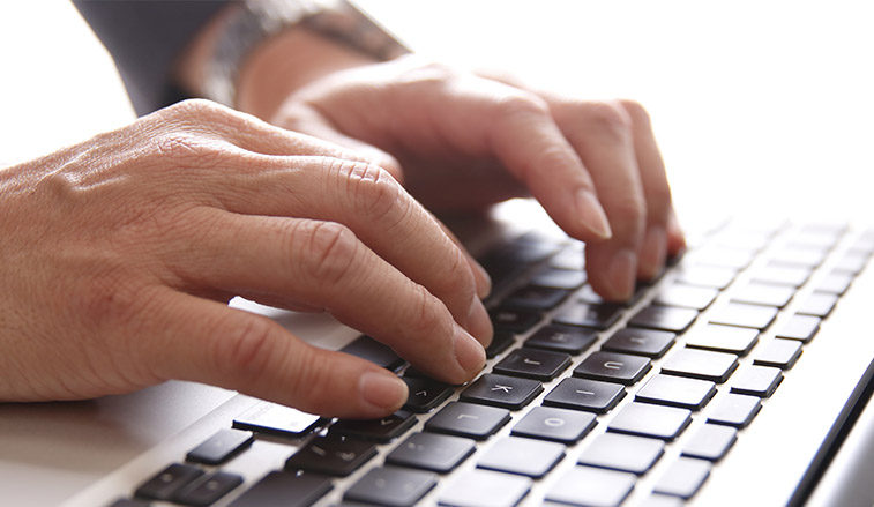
Q: What distance separates the surface at <254, 136> from the camera?
A: approximately 13.3 inches
Q: Depth reading at the black keyboard key at <331, 455>?
A: approximately 10.5 inches
Q: How far back from the lens is the surface at <223, 340>?
A: approximately 11.0 inches
